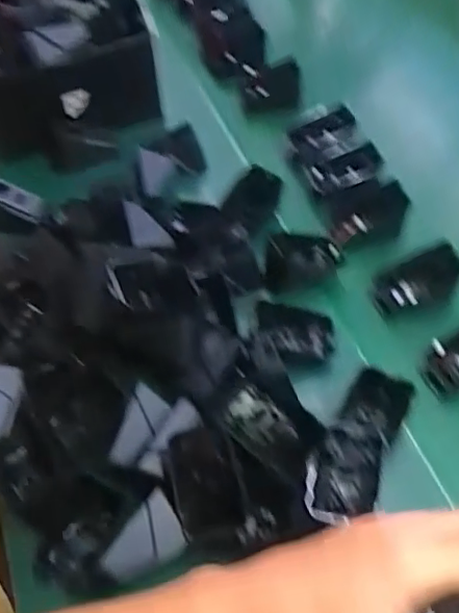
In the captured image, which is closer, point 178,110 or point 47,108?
point 47,108

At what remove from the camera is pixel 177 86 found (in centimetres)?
74.8

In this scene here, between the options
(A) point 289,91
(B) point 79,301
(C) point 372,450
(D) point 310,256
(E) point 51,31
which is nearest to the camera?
(C) point 372,450

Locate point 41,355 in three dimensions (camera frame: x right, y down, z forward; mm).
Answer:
(-141, 37, 449)

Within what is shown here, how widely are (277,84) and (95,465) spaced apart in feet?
1.566

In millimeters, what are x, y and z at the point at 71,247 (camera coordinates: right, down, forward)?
(-136, -50, 527)

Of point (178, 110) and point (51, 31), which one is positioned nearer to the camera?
point (51, 31)

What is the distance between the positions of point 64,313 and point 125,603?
0.249 m

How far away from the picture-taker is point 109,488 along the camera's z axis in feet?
1.287

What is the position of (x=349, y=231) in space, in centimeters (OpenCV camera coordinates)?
(10.9, -6.7, 57.6)

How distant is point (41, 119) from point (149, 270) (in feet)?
0.923

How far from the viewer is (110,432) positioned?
39.9cm

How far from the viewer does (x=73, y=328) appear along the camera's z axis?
1.512ft

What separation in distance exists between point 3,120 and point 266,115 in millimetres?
291

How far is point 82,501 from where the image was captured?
1.297ft

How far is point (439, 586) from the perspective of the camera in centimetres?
25.0

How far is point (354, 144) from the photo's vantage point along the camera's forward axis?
63.9cm

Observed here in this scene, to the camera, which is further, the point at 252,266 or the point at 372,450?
the point at 252,266

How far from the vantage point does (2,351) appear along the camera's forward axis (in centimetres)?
46.2

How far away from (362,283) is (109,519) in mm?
306

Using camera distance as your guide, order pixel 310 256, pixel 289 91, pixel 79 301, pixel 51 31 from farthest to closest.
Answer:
1. pixel 289 91
2. pixel 51 31
3. pixel 310 256
4. pixel 79 301

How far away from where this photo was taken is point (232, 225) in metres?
0.584

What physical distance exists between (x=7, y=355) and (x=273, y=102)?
43.1 centimetres
